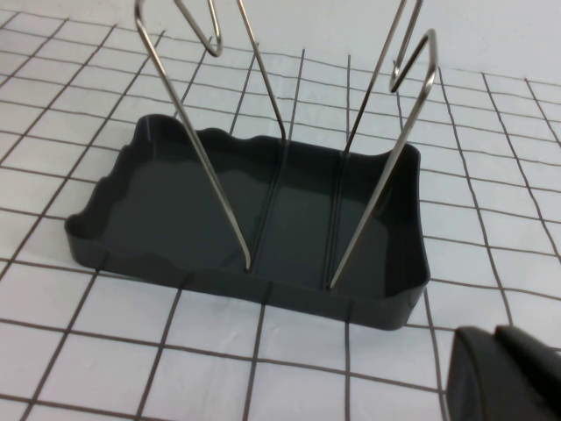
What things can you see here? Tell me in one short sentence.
A dark rack with a tray-like base and bent wire supports stands on a white surface with a dark grid, with part of a black gripper in the bottom right corner.

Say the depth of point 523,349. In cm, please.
10.2cm

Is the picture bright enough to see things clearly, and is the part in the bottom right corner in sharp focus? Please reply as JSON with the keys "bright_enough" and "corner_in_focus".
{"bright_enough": true, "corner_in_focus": false}

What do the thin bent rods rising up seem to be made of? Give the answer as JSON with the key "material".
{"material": "metal"}

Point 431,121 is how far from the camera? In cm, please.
52.5cm

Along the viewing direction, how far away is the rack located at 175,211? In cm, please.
37.9cm

